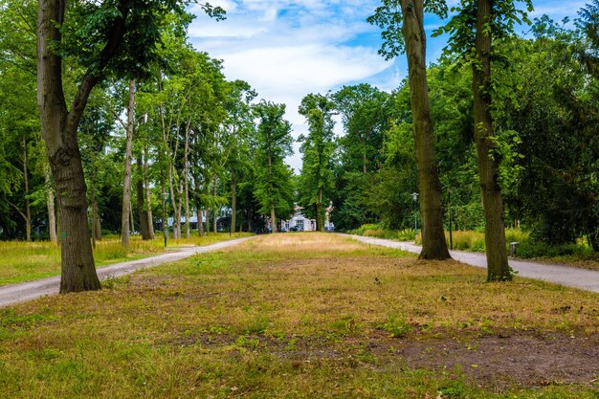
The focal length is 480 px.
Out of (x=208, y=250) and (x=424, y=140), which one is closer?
(x=424, y=140)

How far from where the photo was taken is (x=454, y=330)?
19.7 ft

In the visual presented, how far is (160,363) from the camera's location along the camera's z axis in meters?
4.49

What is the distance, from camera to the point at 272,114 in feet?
225

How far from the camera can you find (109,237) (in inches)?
2211

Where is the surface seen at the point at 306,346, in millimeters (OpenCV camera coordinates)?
(81, 1667, 5383)

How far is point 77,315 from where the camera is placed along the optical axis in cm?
738

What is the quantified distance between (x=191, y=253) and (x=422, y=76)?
15.3 metres

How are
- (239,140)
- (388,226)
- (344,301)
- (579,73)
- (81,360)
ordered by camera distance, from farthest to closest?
1. (239,140)
2. (388,226)
3. (579,73)
4. (344,301)
5. (81,360)

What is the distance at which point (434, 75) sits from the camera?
107 feet

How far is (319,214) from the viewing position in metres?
72.2

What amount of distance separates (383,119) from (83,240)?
2462 inches

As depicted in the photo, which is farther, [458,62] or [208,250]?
[208,250]

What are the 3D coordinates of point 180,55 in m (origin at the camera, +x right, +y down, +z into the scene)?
(-8.81, -10.62, 35.19)

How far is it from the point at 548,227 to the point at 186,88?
2966cm

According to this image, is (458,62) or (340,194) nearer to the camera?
(458,62)

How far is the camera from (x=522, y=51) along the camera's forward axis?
1098cm

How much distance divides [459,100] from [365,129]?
47731 millimetres

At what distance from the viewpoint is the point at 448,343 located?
538cm

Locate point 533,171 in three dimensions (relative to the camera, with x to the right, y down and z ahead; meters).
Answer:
(8.15, -0.97, 16.58)

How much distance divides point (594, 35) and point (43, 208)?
48.9 m

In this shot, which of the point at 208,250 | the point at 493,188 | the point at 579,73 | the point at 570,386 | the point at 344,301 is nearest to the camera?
the point at 570,386

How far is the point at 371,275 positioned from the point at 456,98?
13563mm
